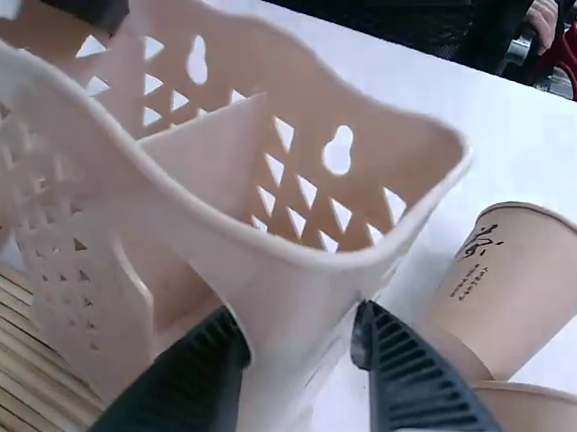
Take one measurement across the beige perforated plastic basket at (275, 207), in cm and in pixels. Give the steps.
Physical span ≈ 18.8 cm
Opposite edges: (65, 359), (267, 25)
Apparent span = √((267 − 65)² + (359 − 25)²) = 390 px
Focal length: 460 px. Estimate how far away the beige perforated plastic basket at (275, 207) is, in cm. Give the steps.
Depth = focal length × physical span / apparent span = 460 × 18.8 / 390 = 22.2 cm
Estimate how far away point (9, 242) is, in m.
0.284
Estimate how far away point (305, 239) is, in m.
0.228
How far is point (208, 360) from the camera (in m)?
0.103
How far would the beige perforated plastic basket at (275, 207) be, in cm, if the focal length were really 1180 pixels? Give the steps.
Depth = focal length × physical span / apparent span = 1180 × 18.8 / 390 = 56.9 cm
